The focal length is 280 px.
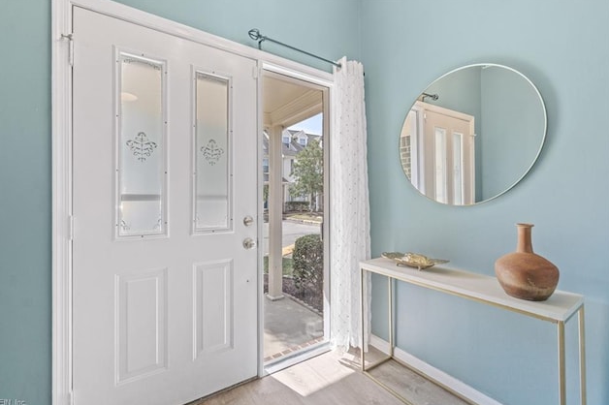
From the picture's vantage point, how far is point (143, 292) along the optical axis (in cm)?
147

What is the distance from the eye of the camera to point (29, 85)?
1240 millimetres

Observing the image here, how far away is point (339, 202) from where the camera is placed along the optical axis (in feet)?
7.03

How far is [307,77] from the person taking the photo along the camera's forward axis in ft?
6.87

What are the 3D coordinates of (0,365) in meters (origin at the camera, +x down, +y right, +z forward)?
(0.70, -1.30, 1.21)

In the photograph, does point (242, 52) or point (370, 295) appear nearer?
point (242, 52)

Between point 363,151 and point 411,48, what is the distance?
76cm

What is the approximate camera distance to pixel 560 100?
1.32 metres

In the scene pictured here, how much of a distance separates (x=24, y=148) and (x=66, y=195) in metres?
0.25

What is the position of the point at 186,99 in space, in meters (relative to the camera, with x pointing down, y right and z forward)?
(-0.58, -0.66, 1.58)

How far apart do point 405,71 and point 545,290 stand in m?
1.55

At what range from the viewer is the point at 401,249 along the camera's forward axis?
6.78 feet

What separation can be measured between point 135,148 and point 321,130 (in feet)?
4.65

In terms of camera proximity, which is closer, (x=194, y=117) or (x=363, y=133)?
(x=194, y=117)

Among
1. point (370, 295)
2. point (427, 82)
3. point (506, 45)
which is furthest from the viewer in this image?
point (370, 295)

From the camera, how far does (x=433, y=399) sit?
1.67 m

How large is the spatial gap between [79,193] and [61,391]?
0.91 metres

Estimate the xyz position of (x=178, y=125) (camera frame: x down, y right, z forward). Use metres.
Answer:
(-0.42, -0.69, 1.55)

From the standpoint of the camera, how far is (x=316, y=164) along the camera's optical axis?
2.48 meters

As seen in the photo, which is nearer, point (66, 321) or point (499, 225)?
point (66, 321)

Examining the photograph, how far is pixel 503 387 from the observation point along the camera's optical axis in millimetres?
1534

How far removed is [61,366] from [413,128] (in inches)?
91.5

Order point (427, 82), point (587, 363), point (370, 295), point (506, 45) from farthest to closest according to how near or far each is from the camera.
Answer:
point (370, 295) → point (427, 82) → point (506, 45) → point (587, 363)
